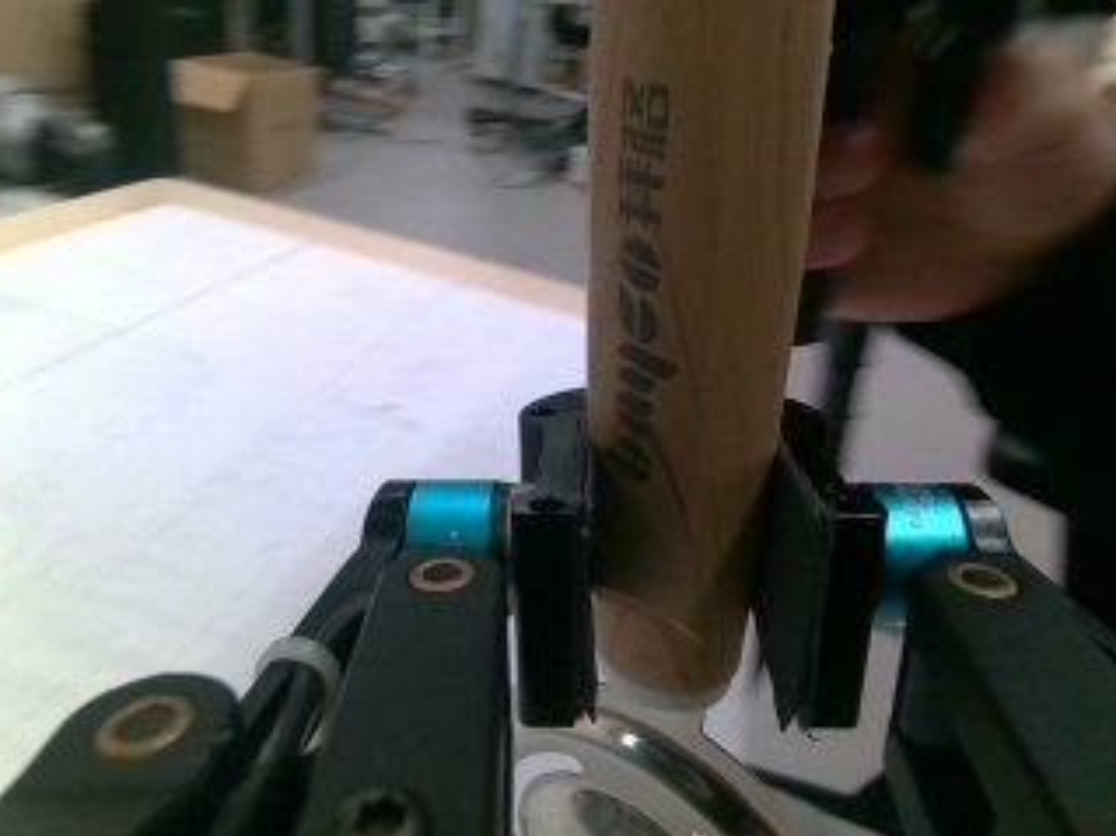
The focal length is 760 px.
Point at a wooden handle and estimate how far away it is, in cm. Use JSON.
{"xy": [708, 64], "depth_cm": 7.1}
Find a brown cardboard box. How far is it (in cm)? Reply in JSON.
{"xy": [243, 92], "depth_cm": 236.9}
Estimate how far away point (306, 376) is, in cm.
42.4
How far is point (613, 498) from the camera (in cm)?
9.2
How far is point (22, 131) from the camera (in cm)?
205.0
